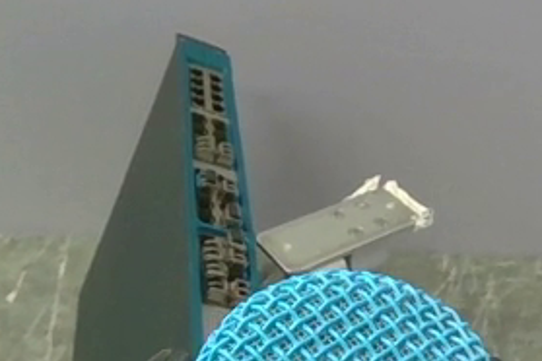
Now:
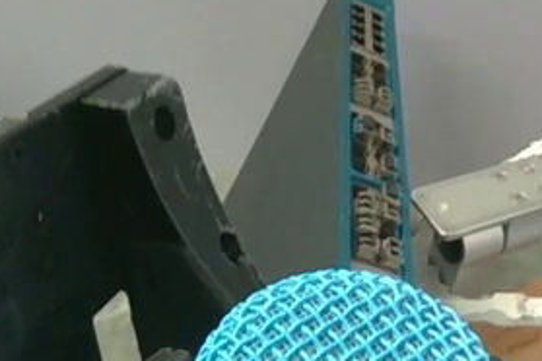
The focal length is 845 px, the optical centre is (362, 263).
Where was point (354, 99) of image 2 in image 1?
[197, 156]
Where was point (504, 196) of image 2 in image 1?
[343, 232]
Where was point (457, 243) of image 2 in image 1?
hidden
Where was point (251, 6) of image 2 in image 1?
[98, 78]
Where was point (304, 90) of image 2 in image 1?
[152, 152]
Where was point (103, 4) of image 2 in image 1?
out of view
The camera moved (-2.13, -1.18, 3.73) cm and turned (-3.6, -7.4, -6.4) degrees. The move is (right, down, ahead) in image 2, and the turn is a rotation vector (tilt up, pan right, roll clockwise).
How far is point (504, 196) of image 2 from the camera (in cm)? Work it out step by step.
Match in image 1: (343, 232)
Lens distortion: small
With the camera's turn undone = (343, 232) rotated by (3.6, 7.4, 6.4) degrees = (459, 183)
Disparity in x = 459 - 504 = -45 px
Pixels from centre = 459 - 362 = 97 px
Depth = (focal length * move right - pixels from centre * move ahead) / disparity = (845 * (-2.13) - 97 * 3.73) / (-45) = (-1799.85 - 361.81) / (-45) = -2161.66 / (-45) = 48.0 cm
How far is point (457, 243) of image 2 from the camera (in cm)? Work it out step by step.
Match in image 1: hidden, so can't triangulate
Depth by eye ~ 47.4 cm
